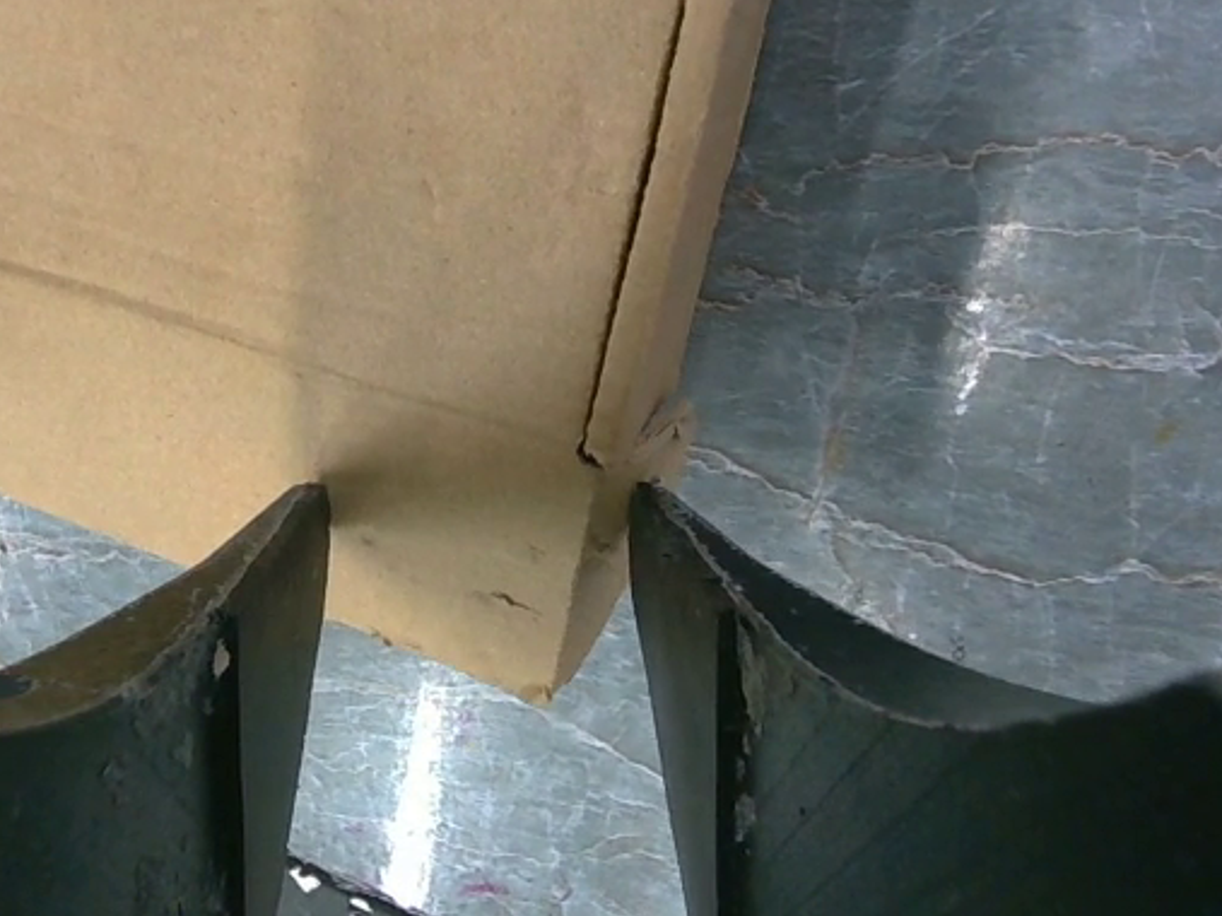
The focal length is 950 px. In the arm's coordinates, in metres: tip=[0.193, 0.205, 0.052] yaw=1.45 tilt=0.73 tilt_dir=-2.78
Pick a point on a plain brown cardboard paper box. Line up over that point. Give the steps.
Plain brown cardboard paper box: at (239, 160)
Where the gripper would land: (475, 512)
Error right in the picture: about -0.031 m
Error up in the picture: about 0.055 m
Picture right, in the arm's axes = (cos(yaw), sin(yaw)) = (cos(1.45), sin(1.45)) = (0.121, 0.993)
Picture up, in the arm's axes = (-sin(yaw), cos(yaw)) = (-0.993, 0.121)
Move = error right * picture right + error up * picture up = -0.031 * (0.121, 0.993) + 0.055 * (-0.993, 0.121) = (-0.058, -0.024) m
New position = tip + move = (0.193, 0.205) + (-0.058, -0.024) = (0.135, 0.181) m
Length of the move = sqrt((-0.058)^2 + (-0.024)^2) = 0.063 m
Already lined up (within 0.02 m)? 0.063 >= 0.02, so no
